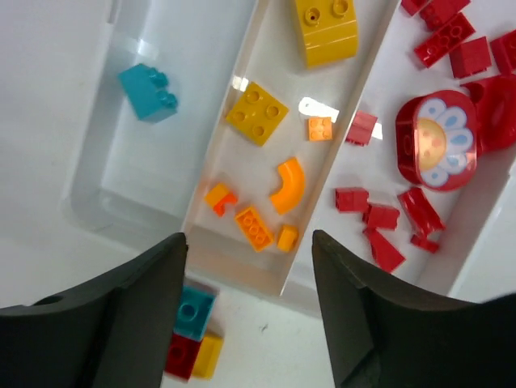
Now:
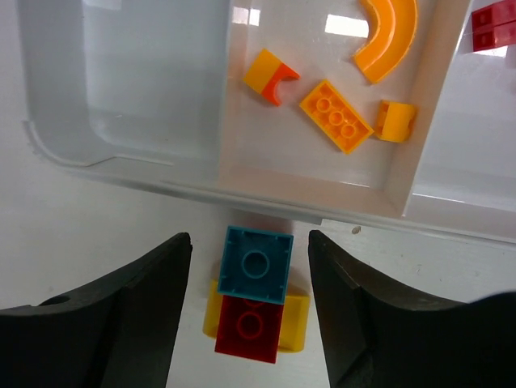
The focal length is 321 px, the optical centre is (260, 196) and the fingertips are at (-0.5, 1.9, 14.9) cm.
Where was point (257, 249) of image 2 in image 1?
[190, 303]
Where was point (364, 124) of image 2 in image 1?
[269, 236]
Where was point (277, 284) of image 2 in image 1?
[198, 327]
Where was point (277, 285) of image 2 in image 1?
[199, 328]
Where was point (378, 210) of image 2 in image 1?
[268, 290]
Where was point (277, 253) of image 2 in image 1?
[202, 307]
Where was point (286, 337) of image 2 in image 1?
[200, 366]
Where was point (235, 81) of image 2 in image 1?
[200, 196]
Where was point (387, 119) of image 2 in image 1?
[282, 236]
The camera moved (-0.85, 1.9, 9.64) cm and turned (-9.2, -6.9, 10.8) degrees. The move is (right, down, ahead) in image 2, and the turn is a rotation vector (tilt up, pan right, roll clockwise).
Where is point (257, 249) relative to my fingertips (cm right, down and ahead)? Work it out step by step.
Match in image 1: (190, 303)
Lens distortion: small
With the camera's turn undone = (190, 303) rotated by (9.2, 6.9, -10.8) degrees = (247, 254)
Parallax in x = 247 − 257 = -10 px
Pixels from centre = 247 − 260 = -13 px
Depth = (focal length × move right − pixels from centre × move ahead) ÷ parallax = (321 × (-0.85) − (-13) × 9.64) ÷ (-10) = (-272.85 − (-125.32)) ÷ (-10) = -147.53 ÷ (-10) = 14.8 cm
Right of the camera = (x − centre x) × depth ÷ focal length = (257 − 260) × 14.8 ÷ 321 = -0.1 cm
Down from the camera = (y − centre y) × depth ÷ focal length = (249 − 196) × 14.8 ÷ 321 = 2.4 cm
Offset = (right, down, depth) − fingertips = (-0.1, 2.4, 14.8) − (-0.5, 1.9, 14.9) = (0.4, 0.5, -0.1) cm
Between the fingers? yes
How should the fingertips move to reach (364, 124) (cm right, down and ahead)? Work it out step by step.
Match in image 1: (269, 236)
Lens distortion: small
With the camera's turn undone = (269, 236) rotated by (9.2, 6.9, -10.8) degrees = (310, 179)
Parallax in y = 179 − 124 = 55 px
Pixels from centre = 179 − 196 = -17 px
Depth = (focal length × move down − pixels from centre × move ahead) ÷ parallax = (321 × 1.9 − (-17) × 9.64) ÷ 55 = (609.9 − (-163.88)) ÷ 55 = 773.78 ÷ 55 = 14.1 cm
Right of the camera = (x − centre x) × depth ÷ focal length = (364 − 260) × 14.1 ÷ 321 = 4.6 cm
Down from the camera = (y − centre y) × depth ÷ focal length = (124 − 196) × 14.1 ÷ 321 = -3.2 cm
Offset = (right, down, depth) − fingertips = (4.6, -3.2, 14.1) − (-0.5, 1.9, 14.9) = (5.1, -5.1, -0.8) cm
Between the fingers? no
